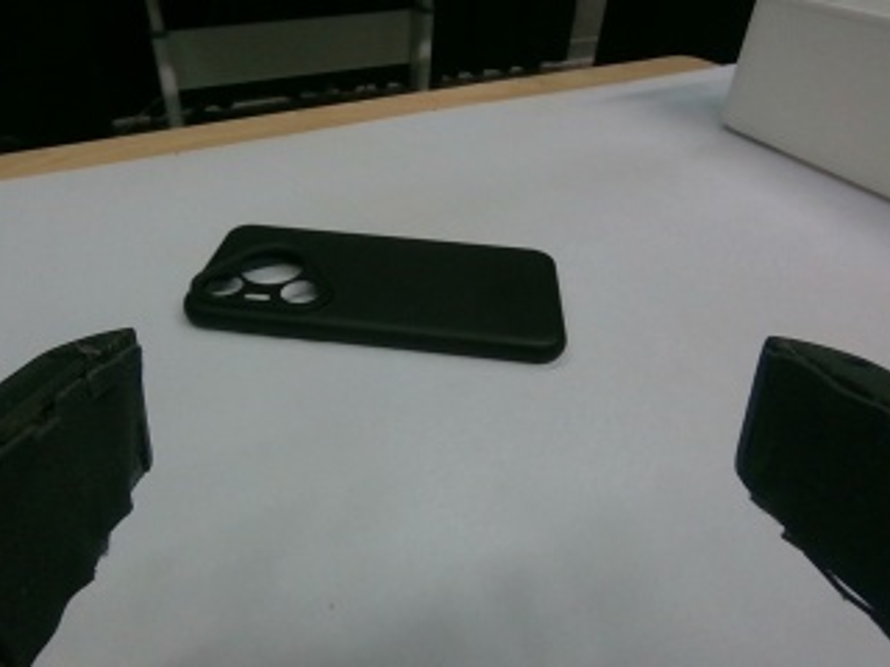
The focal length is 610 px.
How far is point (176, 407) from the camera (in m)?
0.225
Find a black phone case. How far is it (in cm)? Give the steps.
Location: (446, 298)
Opposite edges: (204, 271), (561, 309)
Span in pixels = √((561 − 204)² + (309 − 271)²) = 359 px
True span ≈ 15.9 cm
Distance = focal length × true span ÷ span in pixels = 610 × 15.9 ÷ 359 = 27.0 cm
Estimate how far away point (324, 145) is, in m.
0.418
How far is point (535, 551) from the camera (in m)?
0.184
